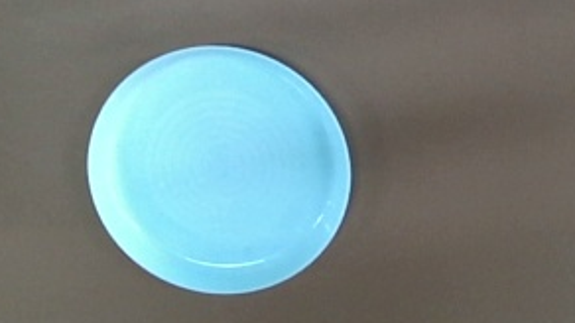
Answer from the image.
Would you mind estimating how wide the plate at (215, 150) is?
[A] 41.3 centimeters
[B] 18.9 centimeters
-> B
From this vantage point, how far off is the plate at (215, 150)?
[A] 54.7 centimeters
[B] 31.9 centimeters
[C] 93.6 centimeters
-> A
